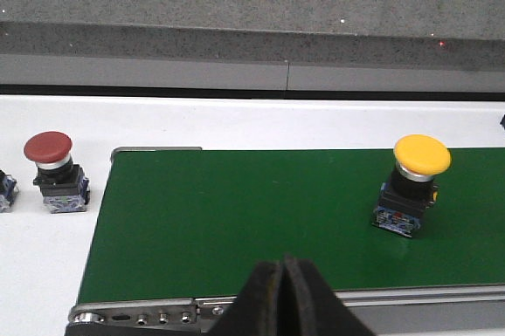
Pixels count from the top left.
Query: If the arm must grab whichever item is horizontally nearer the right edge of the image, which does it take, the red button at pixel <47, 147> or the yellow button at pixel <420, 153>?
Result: the yellow button
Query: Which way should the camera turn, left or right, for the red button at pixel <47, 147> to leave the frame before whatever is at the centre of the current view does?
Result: right
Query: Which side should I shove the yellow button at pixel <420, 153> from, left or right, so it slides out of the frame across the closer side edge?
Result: left
